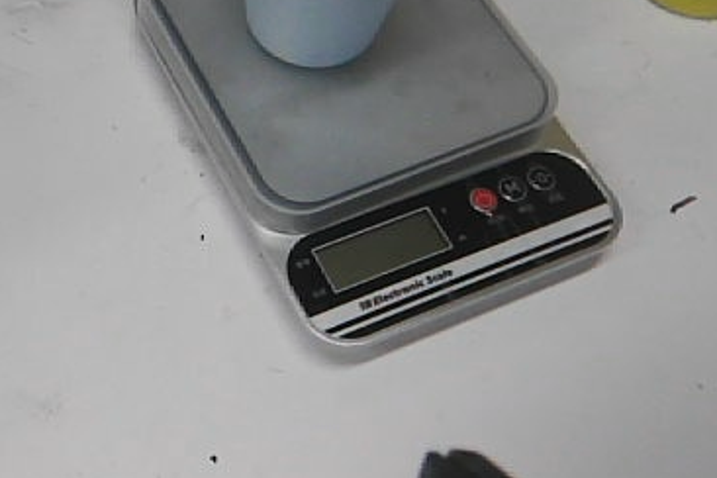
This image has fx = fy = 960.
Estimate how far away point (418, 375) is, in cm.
38.0
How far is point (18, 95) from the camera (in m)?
0.43
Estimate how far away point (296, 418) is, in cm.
36.9
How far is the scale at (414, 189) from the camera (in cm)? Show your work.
Actual size ≈ 14.5 cm
Edges: (228, 187), (516, 35)
Apparent size = √((516 − 228)² + (187 − 35)²) = 326 px
Depth = focal length × actual size / apparent size = 960 × 14.5 / 326 = 42.7 cm
